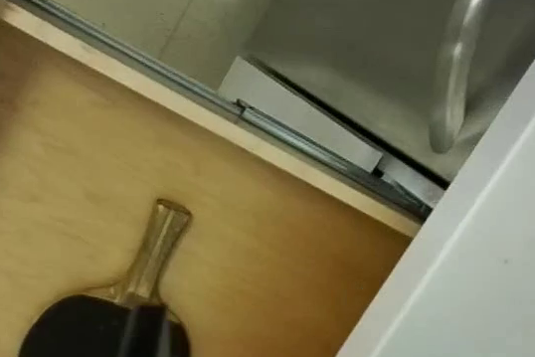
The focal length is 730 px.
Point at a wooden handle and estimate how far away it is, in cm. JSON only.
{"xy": [168, 221], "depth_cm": 60.9}
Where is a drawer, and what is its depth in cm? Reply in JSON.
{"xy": [45, 136], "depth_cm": 58.1}
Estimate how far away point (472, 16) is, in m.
0.54
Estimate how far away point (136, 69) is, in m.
0.49
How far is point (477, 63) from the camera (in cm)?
56.2
